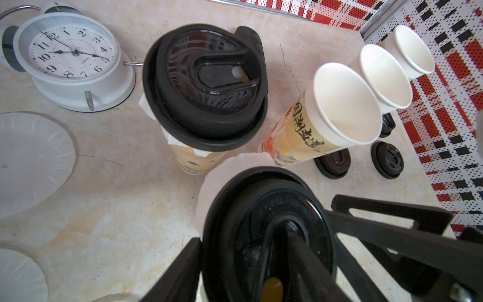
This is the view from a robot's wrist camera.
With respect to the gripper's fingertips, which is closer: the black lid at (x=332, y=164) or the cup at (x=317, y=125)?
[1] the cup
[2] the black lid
1
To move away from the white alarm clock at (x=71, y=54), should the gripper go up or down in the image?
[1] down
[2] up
1
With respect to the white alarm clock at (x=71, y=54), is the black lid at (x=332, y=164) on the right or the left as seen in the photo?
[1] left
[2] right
2
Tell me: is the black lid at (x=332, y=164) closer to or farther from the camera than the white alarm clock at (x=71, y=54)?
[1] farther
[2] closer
1
